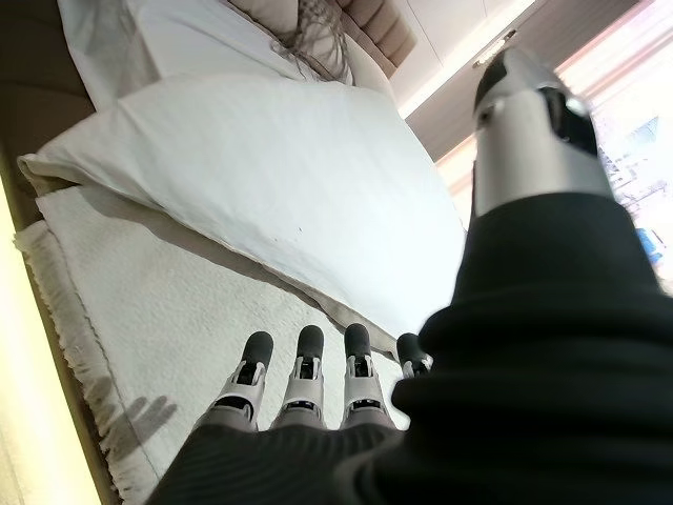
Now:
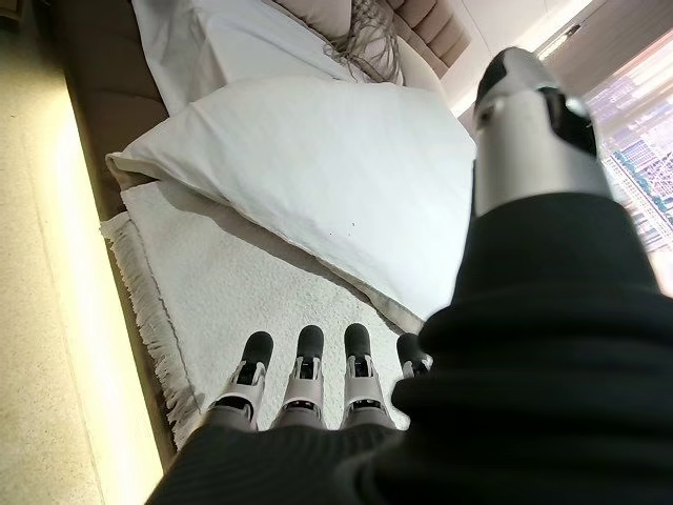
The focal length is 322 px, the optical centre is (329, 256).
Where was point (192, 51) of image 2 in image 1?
[122, 41]
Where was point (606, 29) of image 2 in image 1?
[538, 36]
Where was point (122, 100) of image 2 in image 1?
[40, 94]
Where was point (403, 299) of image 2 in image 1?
[352, 302]
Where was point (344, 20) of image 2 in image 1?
[290, 16]
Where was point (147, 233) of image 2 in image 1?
[70, 243]
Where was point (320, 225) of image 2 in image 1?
[264, 231]
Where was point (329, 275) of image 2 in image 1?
[276, 281]
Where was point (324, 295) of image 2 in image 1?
[272, 302]
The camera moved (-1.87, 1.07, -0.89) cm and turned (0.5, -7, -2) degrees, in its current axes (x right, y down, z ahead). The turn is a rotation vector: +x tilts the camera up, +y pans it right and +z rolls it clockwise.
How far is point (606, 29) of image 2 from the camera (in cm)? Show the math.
Same point in image 1: (538, 36)
Lens distortion: small
Corrected for the turn = (538, 36) rotated by (-0.5, 7, 2) degrees = (606, 28)
Disparity in y = 28 - 29 = -1 px, too small to triangulate
Estimated depth ≈ 216.9 cm
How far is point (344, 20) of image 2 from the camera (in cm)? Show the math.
Same point in image 1: (290, 16)
Lens distortion: small
Corrected for the turn = (290, 16) rotated by (-0.5, 7, 2) degrees = (338, 21)
Disparity in x = 338 - 344 = -6 px, too small to triangulate
Estimated depth ≈ 116.1 cm
